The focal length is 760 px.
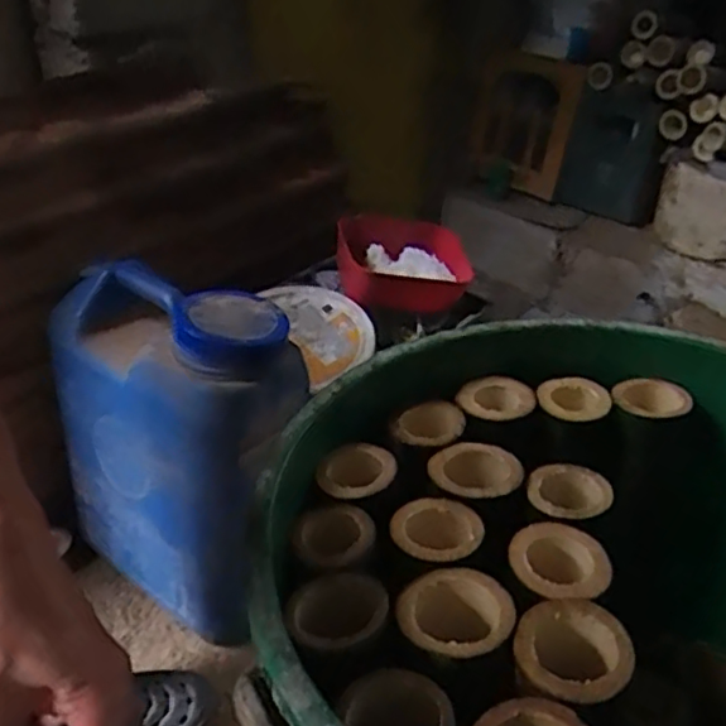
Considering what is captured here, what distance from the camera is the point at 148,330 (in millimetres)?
909

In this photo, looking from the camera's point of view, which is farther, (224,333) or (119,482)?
(119,482)

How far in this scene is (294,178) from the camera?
1341 millimetres

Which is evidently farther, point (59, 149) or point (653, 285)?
point (653, 285)

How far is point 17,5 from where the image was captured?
119.0 centimetres

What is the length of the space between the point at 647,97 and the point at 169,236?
158.1cm

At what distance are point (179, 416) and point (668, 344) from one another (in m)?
0.494

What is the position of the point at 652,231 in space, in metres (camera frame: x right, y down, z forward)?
(0.831, -0.377, 2.193)

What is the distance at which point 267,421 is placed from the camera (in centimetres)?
78.6

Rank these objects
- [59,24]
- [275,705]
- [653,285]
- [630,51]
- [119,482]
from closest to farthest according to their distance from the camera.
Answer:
[275,705] < [119,482] < [59,24] < [653,285] < [630,51]

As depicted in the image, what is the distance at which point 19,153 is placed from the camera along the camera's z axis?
3.195ft

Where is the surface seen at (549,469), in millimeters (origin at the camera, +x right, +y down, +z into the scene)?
(136, 77, 556)

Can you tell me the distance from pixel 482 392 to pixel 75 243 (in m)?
0.622

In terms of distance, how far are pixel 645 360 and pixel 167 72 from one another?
76.0 cm

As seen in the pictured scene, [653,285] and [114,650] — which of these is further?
[653,285]

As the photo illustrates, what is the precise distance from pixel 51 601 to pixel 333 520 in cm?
20.5

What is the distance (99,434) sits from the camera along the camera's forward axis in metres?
0.939

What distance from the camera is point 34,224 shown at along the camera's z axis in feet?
3.276

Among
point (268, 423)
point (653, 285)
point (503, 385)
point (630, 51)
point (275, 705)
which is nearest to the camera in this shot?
point (275, 705)

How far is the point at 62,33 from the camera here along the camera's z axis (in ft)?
3.886

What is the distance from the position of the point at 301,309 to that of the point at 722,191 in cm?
141.6

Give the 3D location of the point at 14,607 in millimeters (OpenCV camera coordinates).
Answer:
(-159, 112, 349)

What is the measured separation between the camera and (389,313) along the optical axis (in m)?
1.188
